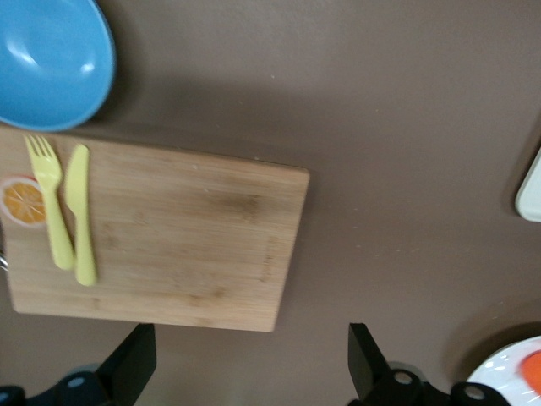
The yellow knife located at (81, 212) is located 11.0 in from the end effector's fingertips.
The forward distance from the fingertips along the gripper's axis to the yellow fork located at (48, 204) is 7.1 in.
To bring the tool in line with the yellow fork located at (48, 204), nudge it left.
